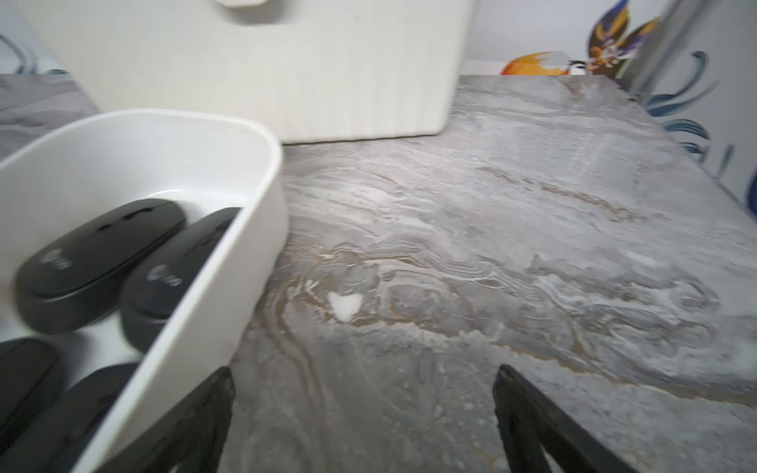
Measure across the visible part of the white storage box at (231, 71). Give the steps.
Real size: about 29.5 cm
Edge pixels: (70, 71), (458, 71)
Size in the image = 458 - 70 = 388 px
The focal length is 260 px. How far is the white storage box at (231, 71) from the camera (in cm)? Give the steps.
Distance from the camera = focal length * real size / size in the image = 260 * 29.5 / 388 = 19.8 cm
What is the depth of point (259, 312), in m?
0.16
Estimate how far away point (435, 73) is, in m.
0.22
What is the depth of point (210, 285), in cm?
9.5
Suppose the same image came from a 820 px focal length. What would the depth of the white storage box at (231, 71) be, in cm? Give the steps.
Distance from the camera = focal length * real size / size in the image = 820 * 29.5 / 388 = 62.3 cm
